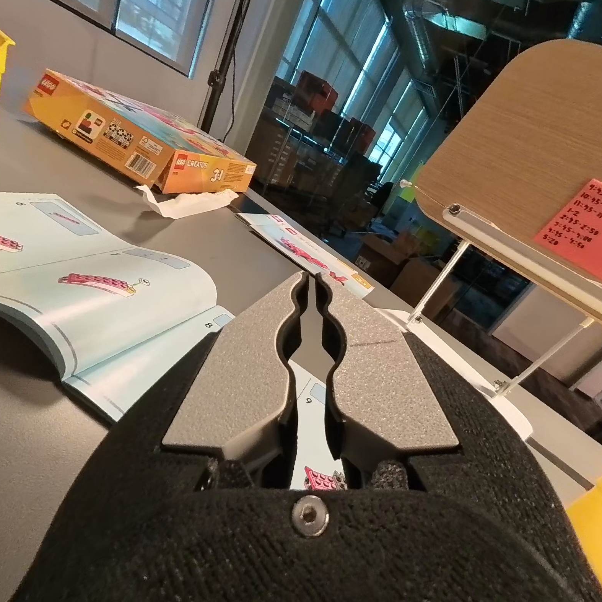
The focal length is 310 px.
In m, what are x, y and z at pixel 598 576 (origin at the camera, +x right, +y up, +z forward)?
(0.145, -0.134, 0.143)

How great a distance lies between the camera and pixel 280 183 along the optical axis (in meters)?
4.055

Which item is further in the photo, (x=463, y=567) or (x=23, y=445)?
(x=23, y=445)

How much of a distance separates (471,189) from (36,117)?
531 mm

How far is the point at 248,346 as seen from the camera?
0.300 ft

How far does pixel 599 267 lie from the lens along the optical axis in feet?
0.923

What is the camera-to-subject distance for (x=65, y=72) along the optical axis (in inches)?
92.99

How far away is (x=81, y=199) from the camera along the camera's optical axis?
0.314 metres

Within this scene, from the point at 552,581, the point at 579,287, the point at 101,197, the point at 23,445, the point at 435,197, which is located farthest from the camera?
the point at 435,197

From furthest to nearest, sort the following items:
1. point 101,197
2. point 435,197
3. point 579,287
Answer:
point 435,197 > point 101,197 > point 579,287

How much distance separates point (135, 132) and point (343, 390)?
0.442 meters

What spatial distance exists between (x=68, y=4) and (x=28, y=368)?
328.4cm

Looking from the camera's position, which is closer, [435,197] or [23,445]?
[23,445]

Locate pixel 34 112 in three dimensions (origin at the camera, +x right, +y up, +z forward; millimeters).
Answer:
(-325, 231, 393)

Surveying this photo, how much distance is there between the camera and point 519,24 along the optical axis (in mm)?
3104

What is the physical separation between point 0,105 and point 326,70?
5033 mm

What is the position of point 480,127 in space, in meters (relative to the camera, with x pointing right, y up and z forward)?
(0.214, 0.206, 0.357)

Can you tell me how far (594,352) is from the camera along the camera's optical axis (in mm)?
3094

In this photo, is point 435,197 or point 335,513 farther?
point 435,197

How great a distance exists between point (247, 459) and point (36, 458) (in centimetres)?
11.7

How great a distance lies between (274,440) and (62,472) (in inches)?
4.51

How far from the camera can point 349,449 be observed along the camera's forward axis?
72mm

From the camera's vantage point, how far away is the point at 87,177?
1.179 feet
